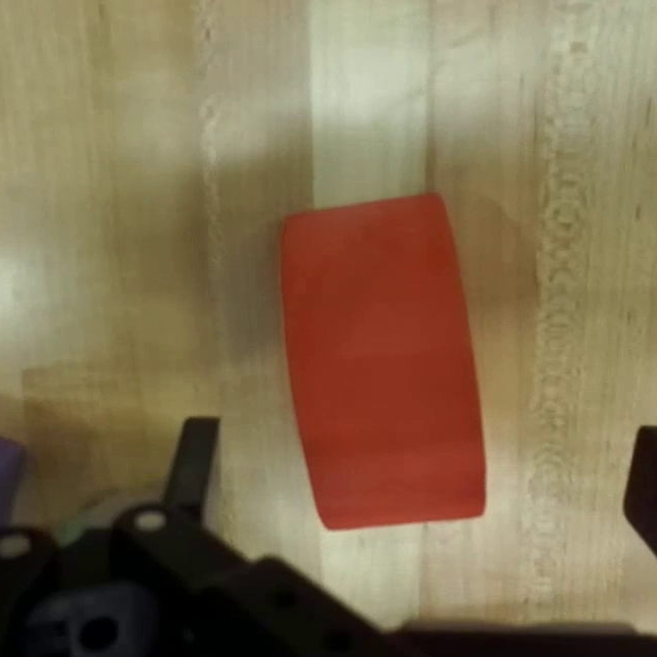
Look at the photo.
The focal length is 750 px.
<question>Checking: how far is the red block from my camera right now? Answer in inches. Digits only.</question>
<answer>5.9</answer>
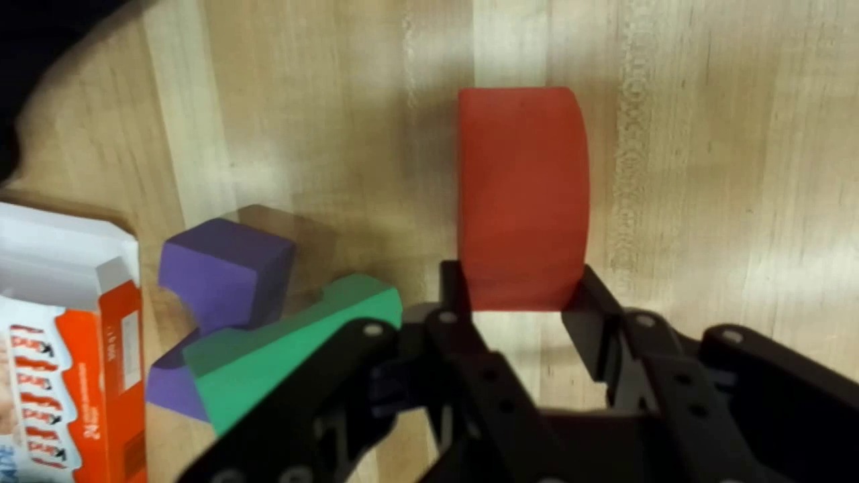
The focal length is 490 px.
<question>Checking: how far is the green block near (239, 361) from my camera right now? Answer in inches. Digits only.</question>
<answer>6.2</answer>
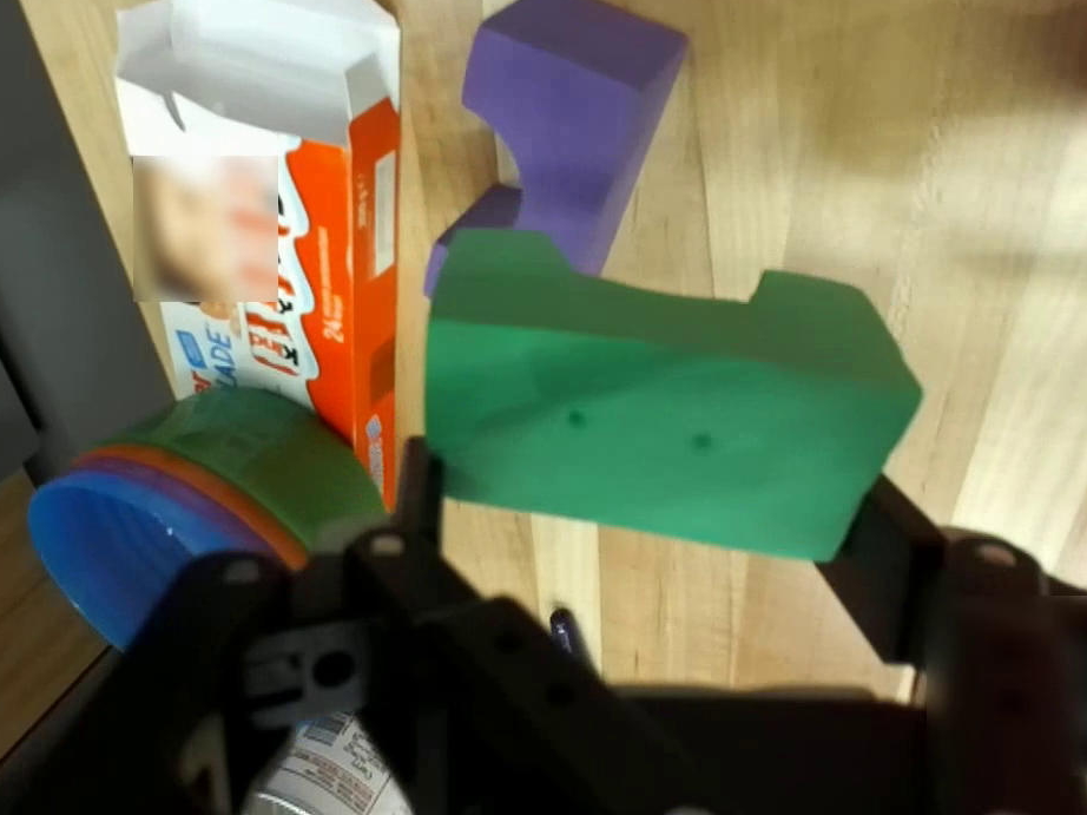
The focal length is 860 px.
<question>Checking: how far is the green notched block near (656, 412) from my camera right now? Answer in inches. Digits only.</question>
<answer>5.3</answer>
